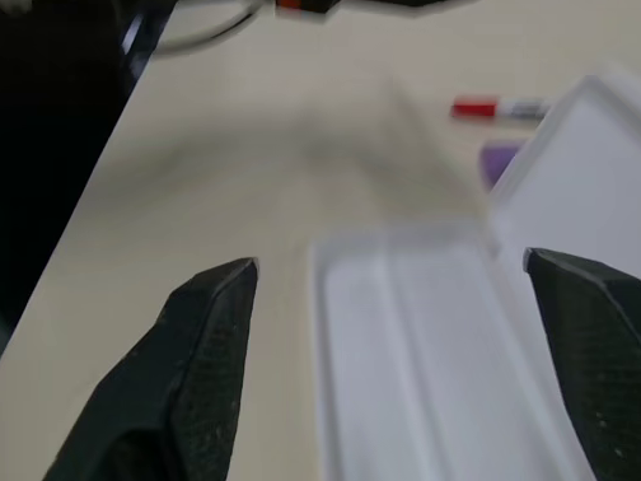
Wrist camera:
From the viewpoint of this photo, the tray at (415,356) is 8 inches away.
Between the spot at (230,309) and the spot at (316,187), the one that lies farther from the camera is the spot at (316,187).
Of the spot at (570,370) and the spot at (504,122), the more remote from the camera is the spot at (504,122).
Looking through the camera, the spot at (430,426) is about 7 inches away.
The distance from the camera to the spot at (251,267) is 4 inches.
The estimated distance from the tray at (415,356) to the spot at (230,309) is 5 inches.
The distance between the lens and the spot at (564,309) is 3 inches.
In the real scene, the spot at (430,426) and the spot at (504,122) are separated by 9 inches, point to point.
